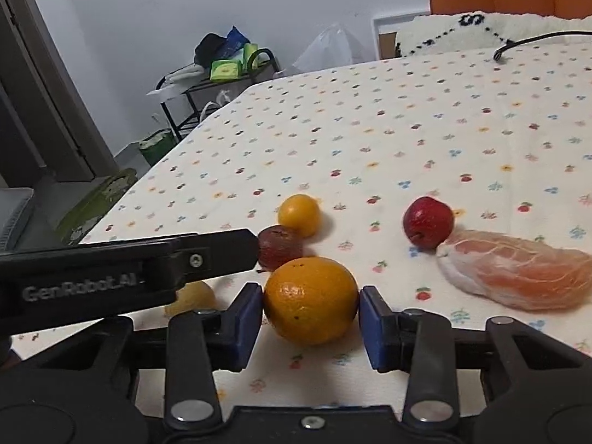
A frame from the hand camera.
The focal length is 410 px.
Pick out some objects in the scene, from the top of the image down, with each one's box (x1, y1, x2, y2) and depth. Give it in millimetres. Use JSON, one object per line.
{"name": "white plastic bag", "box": [274, 23, 368, 78], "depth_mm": 1483}
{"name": "black metal rack", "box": [156, 48, 280, 142], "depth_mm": 2140}
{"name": "white plastic bag", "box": [147, 63, 208, 103], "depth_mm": 1857}
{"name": "pale yellow fruit", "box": [164, 281, 219, 317], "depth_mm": 191}

